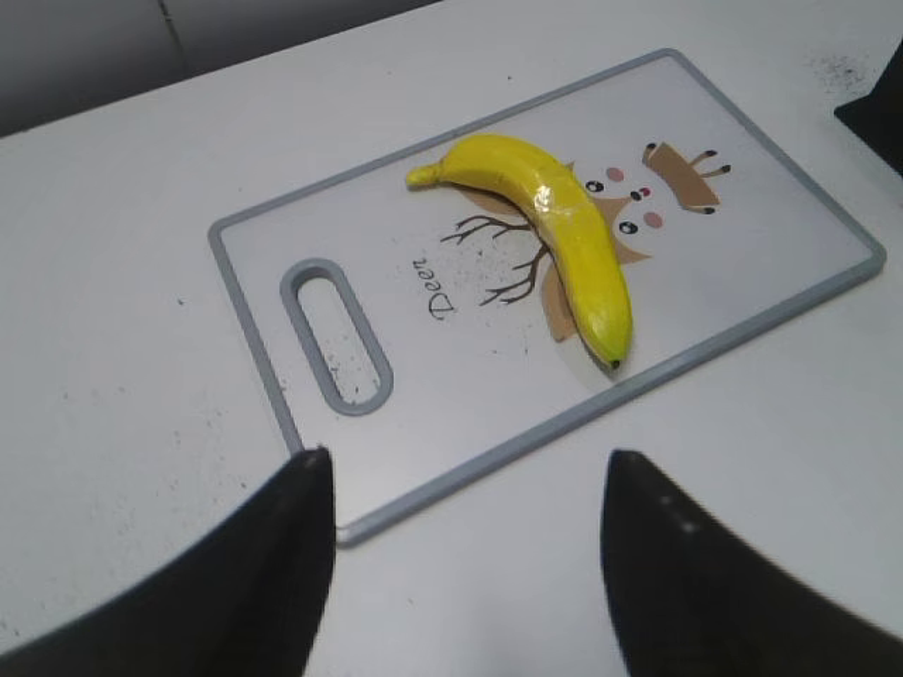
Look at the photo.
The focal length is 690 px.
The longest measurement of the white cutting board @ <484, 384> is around 366 mm.
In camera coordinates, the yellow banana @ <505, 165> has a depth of 430 mm.
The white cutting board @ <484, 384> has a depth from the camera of 388 mm.
